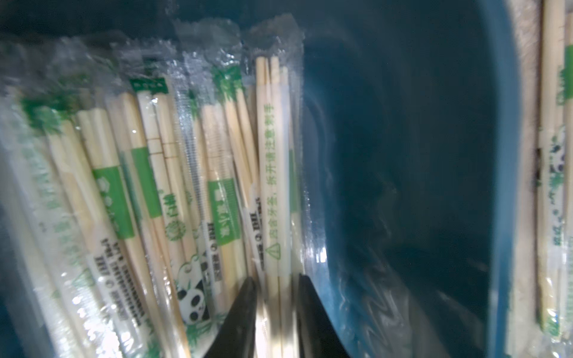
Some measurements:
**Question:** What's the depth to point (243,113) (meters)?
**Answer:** 0.075 meters.

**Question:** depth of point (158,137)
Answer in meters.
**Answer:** 0.075 meters.

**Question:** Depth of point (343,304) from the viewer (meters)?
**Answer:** 0.102 meters.

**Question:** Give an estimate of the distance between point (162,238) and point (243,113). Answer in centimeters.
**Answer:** 5.5 centimeters.

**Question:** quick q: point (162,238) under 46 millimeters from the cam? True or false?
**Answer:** False.

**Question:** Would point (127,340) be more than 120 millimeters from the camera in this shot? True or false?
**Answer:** False.

